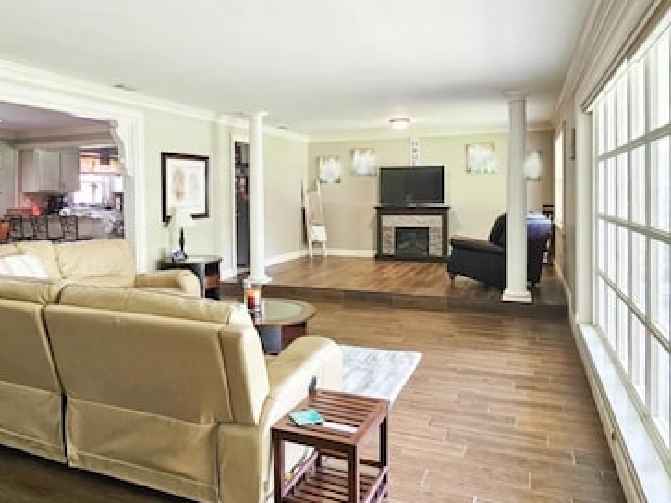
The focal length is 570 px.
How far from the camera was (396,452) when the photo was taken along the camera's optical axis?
3022mm

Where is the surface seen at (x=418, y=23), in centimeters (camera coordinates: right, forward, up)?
(49, 351, 141)

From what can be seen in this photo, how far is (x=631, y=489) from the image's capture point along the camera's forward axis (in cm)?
252

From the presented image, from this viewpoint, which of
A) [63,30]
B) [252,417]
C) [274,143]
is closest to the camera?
[252,417]

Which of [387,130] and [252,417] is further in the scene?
[387,130]

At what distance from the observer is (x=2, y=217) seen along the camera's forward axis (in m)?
8.65

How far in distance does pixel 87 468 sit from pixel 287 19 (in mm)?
2631

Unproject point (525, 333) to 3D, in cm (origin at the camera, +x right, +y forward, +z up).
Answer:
(169, 553, -73)

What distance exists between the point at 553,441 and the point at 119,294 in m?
2.37

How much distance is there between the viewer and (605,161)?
4.10 meters

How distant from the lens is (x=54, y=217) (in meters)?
7.77

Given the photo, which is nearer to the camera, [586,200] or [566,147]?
[586,200]

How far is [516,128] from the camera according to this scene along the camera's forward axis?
20.7ft

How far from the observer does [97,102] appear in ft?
16.9

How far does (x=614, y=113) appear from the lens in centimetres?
378

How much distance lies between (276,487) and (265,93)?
439 cm

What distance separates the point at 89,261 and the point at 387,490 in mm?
3253

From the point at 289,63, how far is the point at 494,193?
616cm

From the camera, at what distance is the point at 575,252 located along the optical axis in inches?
206

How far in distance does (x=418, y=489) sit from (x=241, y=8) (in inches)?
101

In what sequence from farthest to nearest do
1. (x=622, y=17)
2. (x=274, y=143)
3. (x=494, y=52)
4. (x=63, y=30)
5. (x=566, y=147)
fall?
(x=274, y=143)
(x=566, y=147)
(x=494, y=52)
(x=63, y=30)
(x=622, y=17)

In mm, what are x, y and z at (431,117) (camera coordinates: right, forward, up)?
(1331, 8343, 1948)

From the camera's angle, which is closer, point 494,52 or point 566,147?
point 494,52
